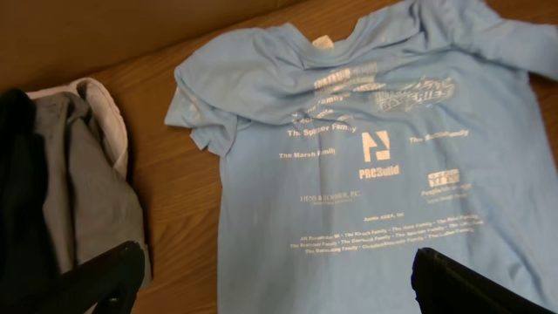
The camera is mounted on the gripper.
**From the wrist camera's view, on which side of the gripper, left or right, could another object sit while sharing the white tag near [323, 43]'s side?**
right

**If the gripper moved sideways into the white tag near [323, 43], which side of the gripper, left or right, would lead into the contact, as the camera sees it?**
right

